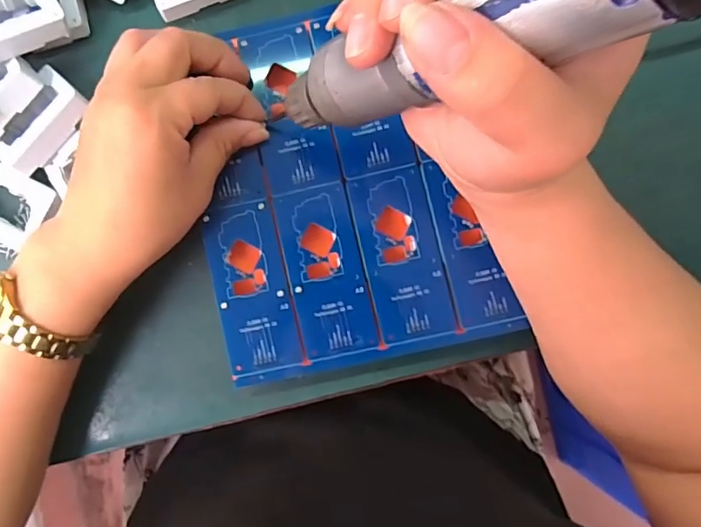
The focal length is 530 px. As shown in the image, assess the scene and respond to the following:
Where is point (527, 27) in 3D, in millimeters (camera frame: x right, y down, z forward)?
(41, -57, 131)

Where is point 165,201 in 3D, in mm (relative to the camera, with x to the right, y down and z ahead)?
(-83, -28, 222)

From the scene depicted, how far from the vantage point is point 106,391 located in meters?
0.29

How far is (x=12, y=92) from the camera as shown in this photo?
0.810 ft

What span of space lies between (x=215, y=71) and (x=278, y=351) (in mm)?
147

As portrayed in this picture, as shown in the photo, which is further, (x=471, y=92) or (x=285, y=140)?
(x=285, y=140)

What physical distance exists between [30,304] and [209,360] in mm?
103

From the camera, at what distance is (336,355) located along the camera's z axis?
27.9 centimetres

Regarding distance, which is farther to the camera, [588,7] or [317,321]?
[317,321]

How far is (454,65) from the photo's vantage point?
13.3 cm

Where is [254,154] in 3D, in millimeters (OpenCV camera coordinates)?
(-53, -59, 276)

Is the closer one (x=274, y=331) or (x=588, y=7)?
(x=588, y=7)

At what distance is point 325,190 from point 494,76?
15.5 cm

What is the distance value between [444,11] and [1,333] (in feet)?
0.72

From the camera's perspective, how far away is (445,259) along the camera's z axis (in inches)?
11.22

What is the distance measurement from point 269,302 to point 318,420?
0.270 feet

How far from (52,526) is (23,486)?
3.127 ft

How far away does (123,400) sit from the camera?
0.29 m

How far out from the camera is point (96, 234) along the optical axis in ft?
0.72

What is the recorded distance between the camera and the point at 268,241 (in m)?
0.28

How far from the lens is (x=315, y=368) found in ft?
0.92
